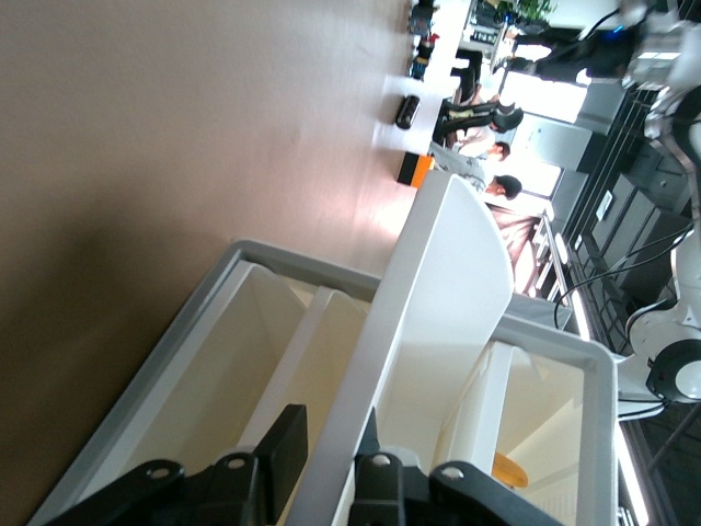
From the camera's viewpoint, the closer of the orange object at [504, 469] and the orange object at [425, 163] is the orange object at [504, 469].
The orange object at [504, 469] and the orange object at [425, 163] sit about 88.2 centimetres from each other.
